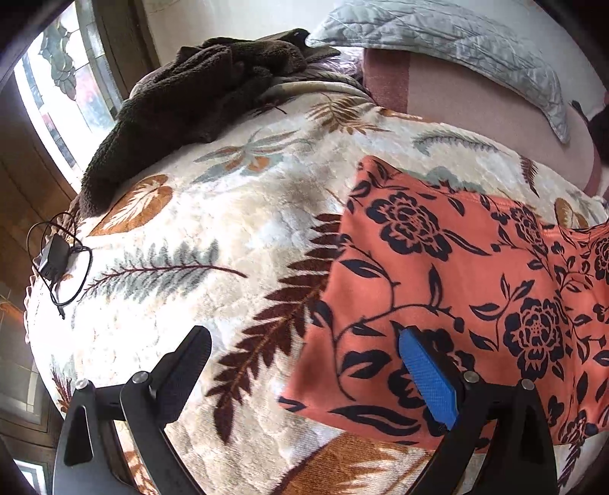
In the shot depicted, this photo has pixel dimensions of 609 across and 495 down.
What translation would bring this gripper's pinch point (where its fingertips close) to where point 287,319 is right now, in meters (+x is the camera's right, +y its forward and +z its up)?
(-0.011, 0.032, -0.006)

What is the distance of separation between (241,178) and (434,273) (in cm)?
22.2

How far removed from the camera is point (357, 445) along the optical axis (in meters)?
0.115

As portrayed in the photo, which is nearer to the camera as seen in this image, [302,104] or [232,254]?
[232,254]

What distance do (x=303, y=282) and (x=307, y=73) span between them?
492 millimetres

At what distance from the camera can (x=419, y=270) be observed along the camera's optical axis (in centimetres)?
15.3

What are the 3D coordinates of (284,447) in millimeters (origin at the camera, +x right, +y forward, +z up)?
(-12, 114, -119)

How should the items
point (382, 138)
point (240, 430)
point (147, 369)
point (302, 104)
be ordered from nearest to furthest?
point (240, 430) < point (147, 369) < point (382, 138) < point (302, 104)

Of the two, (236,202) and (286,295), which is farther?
(236,202)

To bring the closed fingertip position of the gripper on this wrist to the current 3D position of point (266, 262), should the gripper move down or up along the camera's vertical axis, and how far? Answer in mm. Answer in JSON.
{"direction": "up", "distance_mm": 34}

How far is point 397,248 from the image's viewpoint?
16.3cm

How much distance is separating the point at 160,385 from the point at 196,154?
1.156 feet

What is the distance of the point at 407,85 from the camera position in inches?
14.15

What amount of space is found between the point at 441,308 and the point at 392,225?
3.00 inches

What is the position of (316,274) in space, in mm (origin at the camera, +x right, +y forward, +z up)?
(10, 184, -10)

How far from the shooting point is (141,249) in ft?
0.708

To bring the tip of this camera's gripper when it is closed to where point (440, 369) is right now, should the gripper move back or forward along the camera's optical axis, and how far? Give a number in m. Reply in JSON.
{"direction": "back", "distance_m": 0.060}

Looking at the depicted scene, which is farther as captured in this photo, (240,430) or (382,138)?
(382,138)

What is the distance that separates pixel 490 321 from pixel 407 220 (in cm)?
11.0

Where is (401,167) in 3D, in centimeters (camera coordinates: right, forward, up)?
(12.6, 26.5, 12.2)

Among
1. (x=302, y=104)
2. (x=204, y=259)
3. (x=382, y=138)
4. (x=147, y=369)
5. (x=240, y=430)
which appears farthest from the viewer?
(x=302, y=104)

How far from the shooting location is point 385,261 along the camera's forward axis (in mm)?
157

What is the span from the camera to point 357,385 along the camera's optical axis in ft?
0.367

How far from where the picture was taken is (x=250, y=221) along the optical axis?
201 millimetres

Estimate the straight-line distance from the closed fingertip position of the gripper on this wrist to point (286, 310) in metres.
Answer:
0.038

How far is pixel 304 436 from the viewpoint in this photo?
11.9cm

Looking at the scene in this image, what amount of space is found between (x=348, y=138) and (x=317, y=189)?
135 mm
